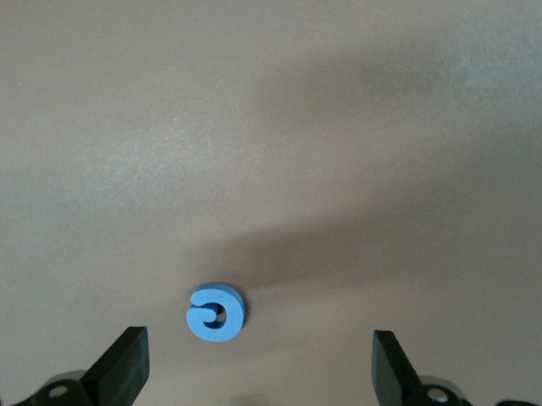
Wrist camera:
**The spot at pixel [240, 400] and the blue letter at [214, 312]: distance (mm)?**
62 mm

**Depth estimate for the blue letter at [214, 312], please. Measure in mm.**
212 mm

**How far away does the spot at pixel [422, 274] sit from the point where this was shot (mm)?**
206 mm

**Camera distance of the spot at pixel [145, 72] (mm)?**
195 mm

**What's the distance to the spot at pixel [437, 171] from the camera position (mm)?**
194 mm

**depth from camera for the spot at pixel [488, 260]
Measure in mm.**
202 mm

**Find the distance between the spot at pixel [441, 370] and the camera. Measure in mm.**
216 mm

